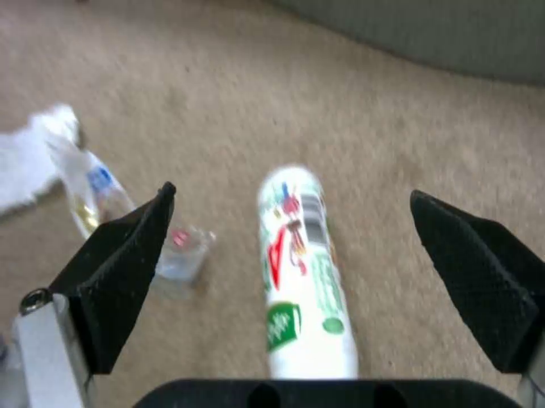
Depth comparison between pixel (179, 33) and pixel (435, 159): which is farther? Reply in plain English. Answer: Of pixel (179, 33) and pixel (435, 159), the more remote from the camera is pixel (179, 33).
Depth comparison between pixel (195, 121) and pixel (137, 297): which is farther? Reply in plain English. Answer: Of pixel (195, 121) and pixel (137, 297), the more remote from the camera is pixel (195, 121).
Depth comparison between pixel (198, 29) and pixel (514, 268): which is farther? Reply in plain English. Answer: Of pixel (198, 29) and pixel (514, 268), the more remote from the camera is pixel (198, 29).
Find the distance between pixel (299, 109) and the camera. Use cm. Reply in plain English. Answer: The z-distance from the camera to pixel (299, 109) is 28.8 centimetres.
